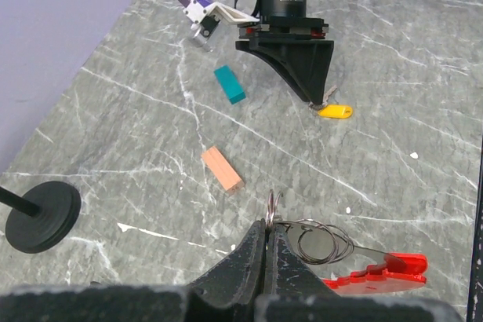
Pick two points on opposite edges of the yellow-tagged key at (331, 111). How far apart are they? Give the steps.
Actual span ≈ 4.7 cm
Opposite edges: (317, 111), (352, 111)
Span in pixels = 352 - 317 = 35 px
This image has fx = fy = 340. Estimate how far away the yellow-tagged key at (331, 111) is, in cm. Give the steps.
Depth = focal length · actual span / span in pixels = 340 · 4.7 / 35 = 45.7 cm
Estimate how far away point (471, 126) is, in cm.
41.2
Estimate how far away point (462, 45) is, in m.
0.475
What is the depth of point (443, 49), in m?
0.479
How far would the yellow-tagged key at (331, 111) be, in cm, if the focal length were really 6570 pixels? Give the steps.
Depth = focal length · actual span / span in pixels = 6570 · 4.7 / 35 = 882.3 cm
